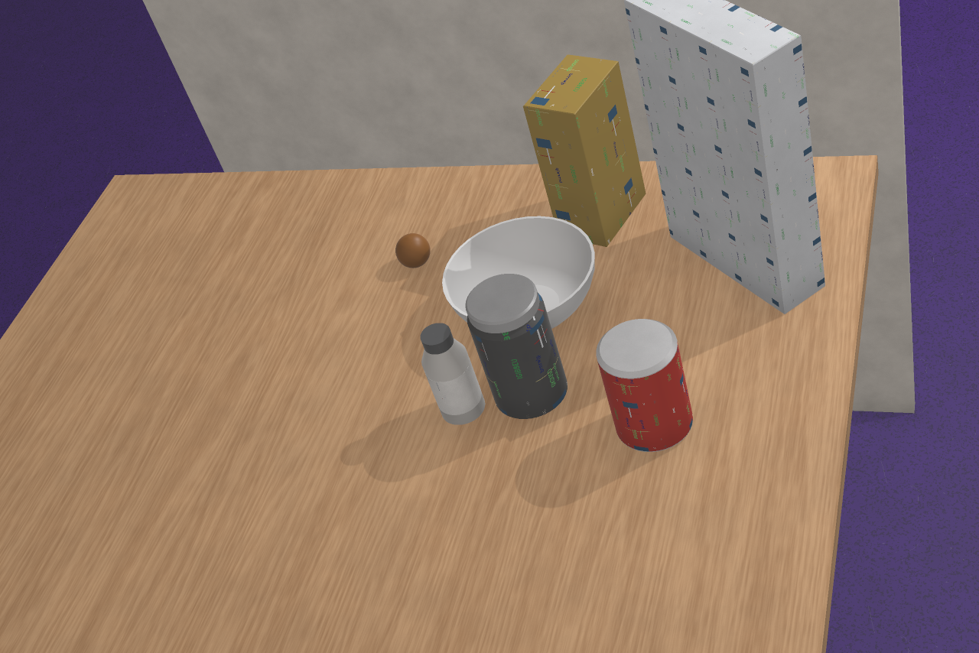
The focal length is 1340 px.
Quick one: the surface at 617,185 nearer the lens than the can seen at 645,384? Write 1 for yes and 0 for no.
0

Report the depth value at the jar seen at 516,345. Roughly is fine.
Approximately 4 feet

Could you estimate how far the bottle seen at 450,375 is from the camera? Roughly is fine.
Approximately 4 feet

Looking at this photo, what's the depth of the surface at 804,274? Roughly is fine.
Approximately 4 feet

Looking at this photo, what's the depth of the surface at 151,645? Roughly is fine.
Approximately 4 feet

